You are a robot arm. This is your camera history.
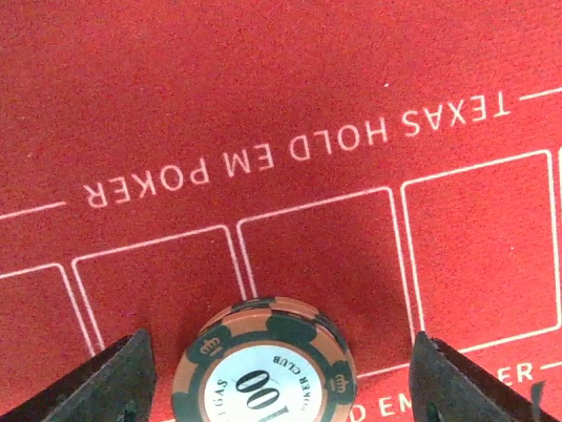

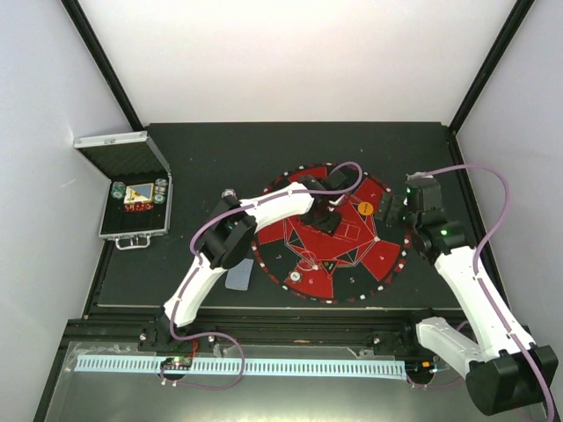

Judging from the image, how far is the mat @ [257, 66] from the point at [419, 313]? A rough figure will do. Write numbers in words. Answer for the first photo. Seven centimetres
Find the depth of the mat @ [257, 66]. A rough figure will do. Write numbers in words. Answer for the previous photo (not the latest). Eight centimetres
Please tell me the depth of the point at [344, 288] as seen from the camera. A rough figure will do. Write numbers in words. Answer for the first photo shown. Ten centimetres
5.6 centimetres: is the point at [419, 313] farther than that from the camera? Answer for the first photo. Yep
